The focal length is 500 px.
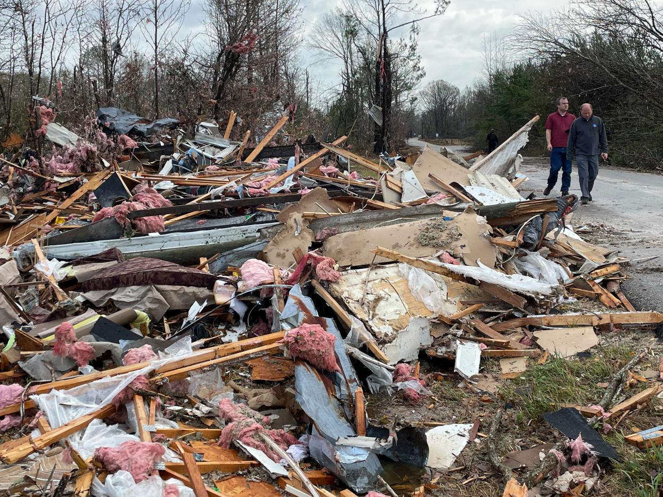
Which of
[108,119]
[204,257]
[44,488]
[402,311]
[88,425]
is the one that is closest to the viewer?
[44,488]

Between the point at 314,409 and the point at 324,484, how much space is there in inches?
17.8

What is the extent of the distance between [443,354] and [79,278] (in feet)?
11.7

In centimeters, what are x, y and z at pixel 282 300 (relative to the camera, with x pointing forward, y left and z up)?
(440, 44, -46)

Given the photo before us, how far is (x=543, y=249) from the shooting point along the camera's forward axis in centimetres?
591

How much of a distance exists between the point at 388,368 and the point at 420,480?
118 centimetres

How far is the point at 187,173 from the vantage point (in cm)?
978

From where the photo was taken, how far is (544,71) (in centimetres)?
2558

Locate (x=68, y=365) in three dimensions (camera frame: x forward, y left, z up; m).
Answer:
(3.54, 1.87, -0.83)

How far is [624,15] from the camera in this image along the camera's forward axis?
18.9 metres

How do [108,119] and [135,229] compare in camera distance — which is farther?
[108,119]

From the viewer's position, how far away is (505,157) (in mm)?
9148

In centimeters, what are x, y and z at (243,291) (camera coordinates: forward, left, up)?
(466, 82, -40)

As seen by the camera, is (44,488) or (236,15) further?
(236,15)

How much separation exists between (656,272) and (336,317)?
3.74 meters

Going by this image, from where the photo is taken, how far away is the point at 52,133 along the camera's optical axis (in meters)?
10.1

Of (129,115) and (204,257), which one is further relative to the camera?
(129,115)

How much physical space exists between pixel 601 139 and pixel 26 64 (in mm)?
13561

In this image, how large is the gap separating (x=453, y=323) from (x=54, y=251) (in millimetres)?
4380

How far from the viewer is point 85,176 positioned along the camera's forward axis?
28.8 ft

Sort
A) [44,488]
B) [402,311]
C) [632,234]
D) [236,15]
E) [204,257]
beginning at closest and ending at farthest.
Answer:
[44,488] < [402,311] < [204,257] < [632,234] < [236,15]

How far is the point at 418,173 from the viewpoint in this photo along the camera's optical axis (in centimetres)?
746

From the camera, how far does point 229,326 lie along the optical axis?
463 centimetres
